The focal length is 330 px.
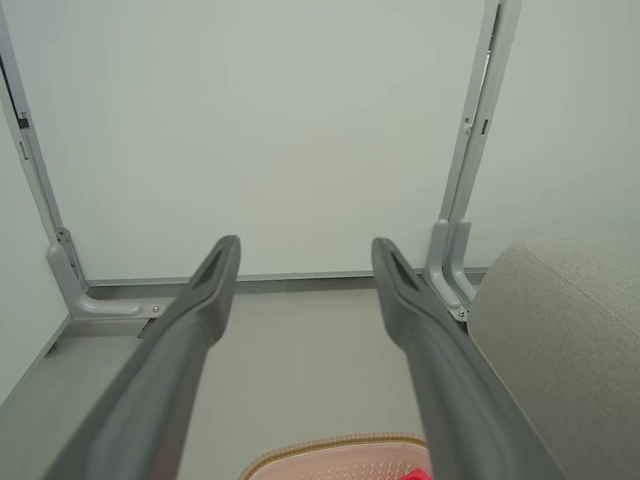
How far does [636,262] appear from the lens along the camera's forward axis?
0.502m

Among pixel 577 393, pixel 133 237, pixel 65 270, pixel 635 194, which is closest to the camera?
pixel 577 393

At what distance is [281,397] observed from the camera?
659 mm

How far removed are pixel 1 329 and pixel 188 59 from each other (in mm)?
592

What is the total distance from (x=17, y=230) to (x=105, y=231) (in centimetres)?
21.9

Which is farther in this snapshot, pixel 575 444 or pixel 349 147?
pixel 349 147

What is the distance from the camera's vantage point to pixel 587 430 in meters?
0.424

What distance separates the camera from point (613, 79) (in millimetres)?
773

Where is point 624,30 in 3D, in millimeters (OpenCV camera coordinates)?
(689, -473, 722)

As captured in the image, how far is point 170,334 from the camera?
0.070 meters

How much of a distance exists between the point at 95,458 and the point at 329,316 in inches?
33.31

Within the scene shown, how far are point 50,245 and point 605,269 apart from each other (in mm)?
987

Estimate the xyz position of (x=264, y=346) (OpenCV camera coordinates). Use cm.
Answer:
(-13.2, 25.3, 77.1)

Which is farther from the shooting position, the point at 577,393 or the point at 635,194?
the point at 635,194

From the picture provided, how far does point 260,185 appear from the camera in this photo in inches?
30.01

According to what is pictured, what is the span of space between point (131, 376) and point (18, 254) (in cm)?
69.6

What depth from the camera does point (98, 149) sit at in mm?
657

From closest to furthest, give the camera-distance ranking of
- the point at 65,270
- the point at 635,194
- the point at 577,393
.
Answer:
1. the point at 577,393
2. the point at 65,270
3. the point at 635,194

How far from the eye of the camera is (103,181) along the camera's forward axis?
69.2 cm

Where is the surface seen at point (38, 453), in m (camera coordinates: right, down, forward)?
(-0.496, 0.380, 0.524)

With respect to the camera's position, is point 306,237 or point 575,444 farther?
point 306,237

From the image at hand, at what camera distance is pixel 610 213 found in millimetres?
965

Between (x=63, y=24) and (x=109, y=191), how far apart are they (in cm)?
33.4
